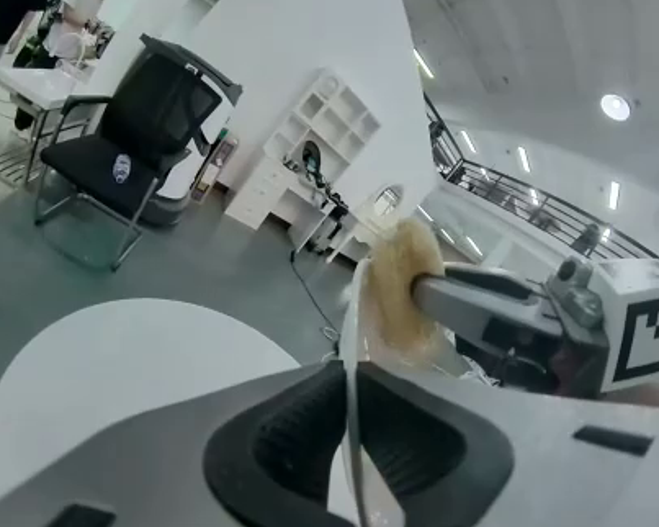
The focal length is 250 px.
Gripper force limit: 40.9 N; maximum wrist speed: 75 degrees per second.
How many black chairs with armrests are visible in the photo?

There is one black chair with armrests.

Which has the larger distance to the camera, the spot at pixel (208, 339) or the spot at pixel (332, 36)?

the spot at pixel (332, 36)

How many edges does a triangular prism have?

Nine edges

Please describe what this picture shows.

The picture shows a gripper's dark-padded fingers holding a thin white object beside a fuzzy tan item held by another gripper, in a bright room with a black chair, white furniture and an upper railing.

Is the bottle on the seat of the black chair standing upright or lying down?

The bottle appears to be lying down on the seat.

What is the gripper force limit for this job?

40.9 N

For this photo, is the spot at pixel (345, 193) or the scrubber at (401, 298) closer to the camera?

the scrubber at (401, 298)

